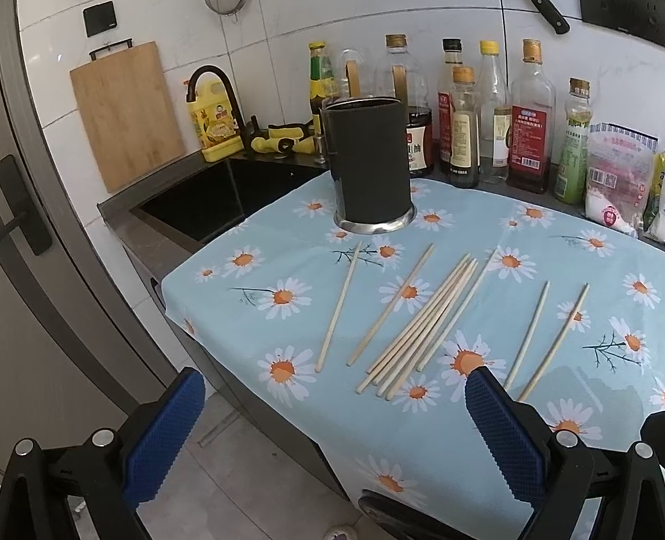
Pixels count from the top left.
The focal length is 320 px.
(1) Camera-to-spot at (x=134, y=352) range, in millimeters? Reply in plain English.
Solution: About 912 mm from the camera.
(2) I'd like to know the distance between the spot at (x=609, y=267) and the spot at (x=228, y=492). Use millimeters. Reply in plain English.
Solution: Roughly 1236 mm in a straight line.
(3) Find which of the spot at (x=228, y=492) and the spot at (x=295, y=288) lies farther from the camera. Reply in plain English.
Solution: the spot at (x=228, y=492)
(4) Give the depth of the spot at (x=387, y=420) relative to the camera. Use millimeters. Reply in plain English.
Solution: The spot at (x=387, y=420) sits about 221 mm away.
